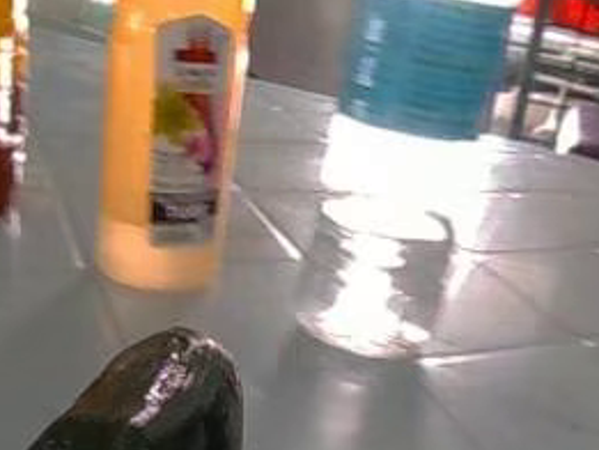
How much distance separates the camera from pixel column 570, row 421? Report lengths in meters. Reply in plain English.

Its depth is about 0.348 m.

I'd like the distance from the camera to the blue-labelled bottle located at column 425, row 72. Report lengths in meters. Reply in plain English.

Maybe 0.337 m.

the camera and pixel column 414, row 327 more than 0.7 m apart? (yes/no)

No.

Going by depth from the camera, is pixel column 354, row 184 the nearer one relative to pixel column 1, row 111? (yes/no)

Yes.

What's the camera's distance to pixel column 157, row 125? Report lengths in meters. Reply in plain English.

Approximately 0.378 m.

Does pixel column 331, row 377 lie beyond 0.76 m of the camera? (yes/no)

No.

